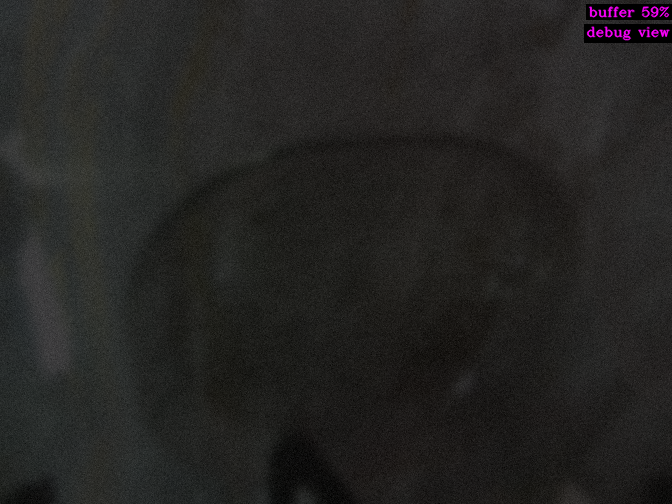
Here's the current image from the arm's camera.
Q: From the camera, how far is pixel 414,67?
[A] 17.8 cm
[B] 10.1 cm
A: A
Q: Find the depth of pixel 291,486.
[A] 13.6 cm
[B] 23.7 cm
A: B
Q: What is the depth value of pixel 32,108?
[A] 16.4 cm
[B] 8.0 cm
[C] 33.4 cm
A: A
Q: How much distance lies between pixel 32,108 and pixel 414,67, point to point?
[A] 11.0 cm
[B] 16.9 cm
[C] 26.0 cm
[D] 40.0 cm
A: A
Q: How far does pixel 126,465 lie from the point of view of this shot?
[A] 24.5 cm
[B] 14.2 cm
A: A
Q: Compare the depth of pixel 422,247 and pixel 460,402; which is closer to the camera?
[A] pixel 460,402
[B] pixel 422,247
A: B
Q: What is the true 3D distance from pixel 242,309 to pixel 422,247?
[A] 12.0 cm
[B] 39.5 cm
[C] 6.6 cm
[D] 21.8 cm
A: C
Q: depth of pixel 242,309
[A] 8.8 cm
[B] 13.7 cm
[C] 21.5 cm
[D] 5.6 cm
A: C
